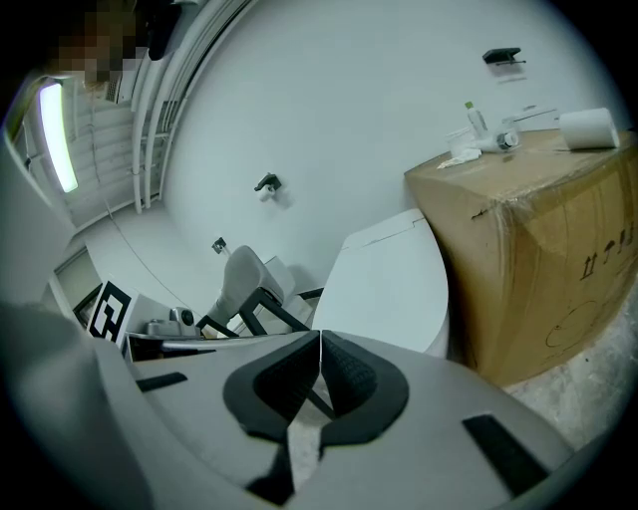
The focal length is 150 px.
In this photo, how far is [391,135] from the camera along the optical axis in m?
0.62

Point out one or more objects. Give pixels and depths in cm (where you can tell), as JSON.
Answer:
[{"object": "lid", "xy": [394, 284], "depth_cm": 34.8}, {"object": "paper roll", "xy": [588, 128]}]

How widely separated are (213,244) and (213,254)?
0.39m

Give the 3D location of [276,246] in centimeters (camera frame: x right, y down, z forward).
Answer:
(-39.6, -9.6, 132.9)

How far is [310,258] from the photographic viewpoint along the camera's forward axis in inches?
49.52

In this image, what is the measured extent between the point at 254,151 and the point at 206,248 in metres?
1.63

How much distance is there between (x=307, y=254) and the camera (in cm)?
124.6

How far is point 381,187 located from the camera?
2.582ft

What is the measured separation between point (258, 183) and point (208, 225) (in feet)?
3.68

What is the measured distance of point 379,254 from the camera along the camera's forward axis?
50.1 centimetres

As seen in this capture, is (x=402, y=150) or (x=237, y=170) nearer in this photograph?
(x=402, y=150)

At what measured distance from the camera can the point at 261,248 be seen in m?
1.42

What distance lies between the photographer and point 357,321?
324mm

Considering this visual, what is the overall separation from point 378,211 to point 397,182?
0.20 metres

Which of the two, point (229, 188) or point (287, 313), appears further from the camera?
point (229, 188)

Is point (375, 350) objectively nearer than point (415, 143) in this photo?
Yes

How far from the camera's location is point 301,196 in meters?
1.00

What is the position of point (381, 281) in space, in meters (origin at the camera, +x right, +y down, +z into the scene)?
(0.165, 0.066, 0.388)
